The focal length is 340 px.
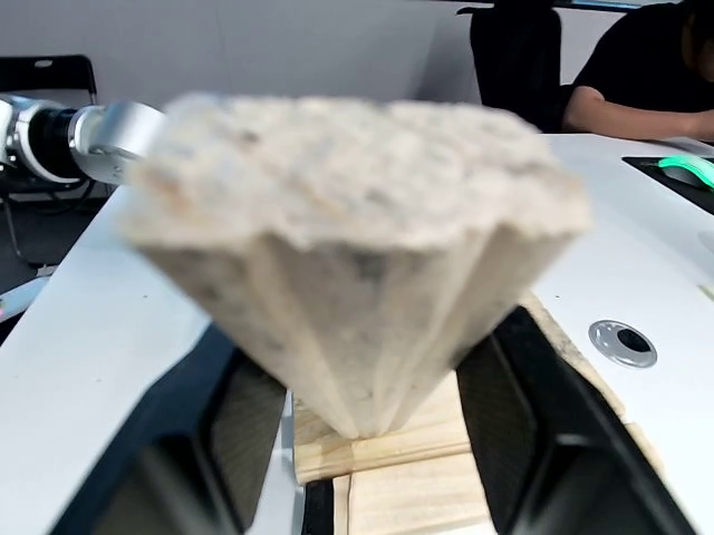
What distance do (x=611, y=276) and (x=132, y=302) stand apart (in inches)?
20.61

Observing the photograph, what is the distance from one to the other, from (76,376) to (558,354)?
340 mm

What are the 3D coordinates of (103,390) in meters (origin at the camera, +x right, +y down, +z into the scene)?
(-0.199, 0.082, 0.262)

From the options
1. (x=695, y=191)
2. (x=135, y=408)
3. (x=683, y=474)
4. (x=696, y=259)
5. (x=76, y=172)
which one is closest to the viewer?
(x=135, y=408)

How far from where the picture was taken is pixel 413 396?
0.087m

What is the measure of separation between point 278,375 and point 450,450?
0.185 meters

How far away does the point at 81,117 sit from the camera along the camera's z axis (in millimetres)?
302

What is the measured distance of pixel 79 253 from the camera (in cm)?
38.4

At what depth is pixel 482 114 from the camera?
0.198 feet

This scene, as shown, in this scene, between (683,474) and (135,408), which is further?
(683,474)

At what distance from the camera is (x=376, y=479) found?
20.2cm

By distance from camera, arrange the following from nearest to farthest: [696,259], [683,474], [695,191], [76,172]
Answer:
[683,474]
[76,172]
[696,259]
[695,191]

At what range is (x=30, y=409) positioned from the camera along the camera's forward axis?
247 mm

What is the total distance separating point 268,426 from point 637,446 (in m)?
0.067

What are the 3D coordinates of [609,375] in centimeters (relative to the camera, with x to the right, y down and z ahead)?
(21.6, 7.8, 29.4)

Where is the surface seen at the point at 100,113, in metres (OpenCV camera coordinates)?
(-0.234, -0.155, 0.304)

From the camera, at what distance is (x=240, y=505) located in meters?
0.064

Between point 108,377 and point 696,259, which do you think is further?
point 696,259

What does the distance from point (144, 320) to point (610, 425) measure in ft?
1.168

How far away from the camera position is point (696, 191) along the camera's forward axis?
0.589 meters

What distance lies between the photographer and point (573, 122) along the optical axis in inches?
33.15

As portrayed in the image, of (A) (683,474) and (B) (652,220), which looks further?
(B) (652,220)

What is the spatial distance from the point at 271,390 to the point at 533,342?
55mm
